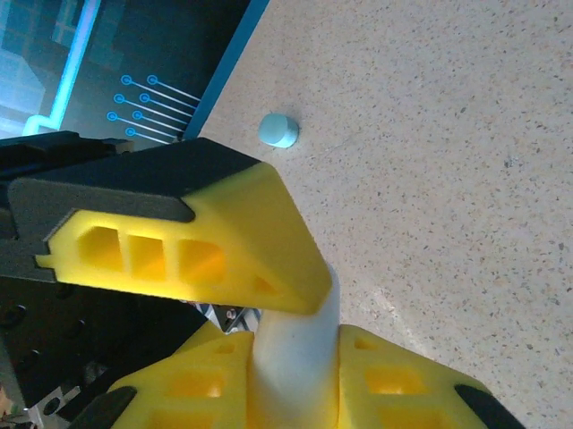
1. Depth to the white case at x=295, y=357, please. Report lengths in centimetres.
7.6
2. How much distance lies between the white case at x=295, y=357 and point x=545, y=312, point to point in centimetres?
24.6
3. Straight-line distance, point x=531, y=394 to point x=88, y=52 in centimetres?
69.3
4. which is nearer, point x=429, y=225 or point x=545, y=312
point x=545, y=312
